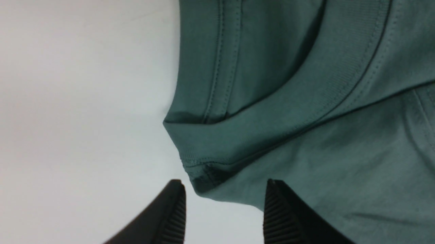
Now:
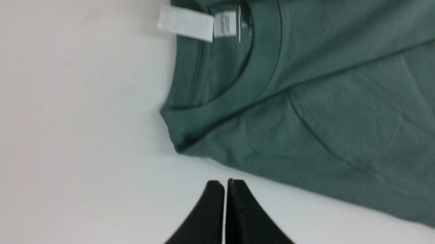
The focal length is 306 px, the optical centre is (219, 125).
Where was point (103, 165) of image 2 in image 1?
[99, 115]
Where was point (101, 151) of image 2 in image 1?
[94, 94]
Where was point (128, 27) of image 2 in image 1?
out of view
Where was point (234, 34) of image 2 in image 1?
out of view
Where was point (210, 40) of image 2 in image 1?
out of view
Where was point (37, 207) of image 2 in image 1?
[22, 156]
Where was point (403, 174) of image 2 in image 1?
out of view
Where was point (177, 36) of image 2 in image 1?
out of view
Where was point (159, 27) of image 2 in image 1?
out of view
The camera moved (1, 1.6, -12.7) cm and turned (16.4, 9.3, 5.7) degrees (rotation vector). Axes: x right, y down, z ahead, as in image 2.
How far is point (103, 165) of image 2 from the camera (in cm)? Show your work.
Match in image 1: (99, 115)
Lens distortion: small
Without the rotation = (99, 115) rotated by (-16.4, -9.3, -5.7) degrees = (35, 224)
Shift in x = 35 - 103 = -68 px
Pixels from centre = 35 - 219 = -184 px
Depth = (focal length × move right - pixels from centre × move ahead) / shift = (306 × 1 - (-184) × (-12.7)) / (-68) = (306 - 2336.8) / (-68) = -2030.8 / (-68) = 29.9 cm
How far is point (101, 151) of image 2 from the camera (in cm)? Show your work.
Match in image 1: (94, 94)
Lens distortion: small
Without the rotation = (94, 94) rotated by (-16.4, -9.3, -5.7) degrees = (30, 200)
Shift in x = 30 - 101 = -71 px
Pixels from centre = 30 - 219 = -189 px
Depth = (focal length × move right - pixels from centre × move ahead) / shift = (306 × 1 - (-189) × (-12.7)) / (-71) = (306 - 2400.3) / (-71) = -2094.3 / (-71) = 29.5 cm
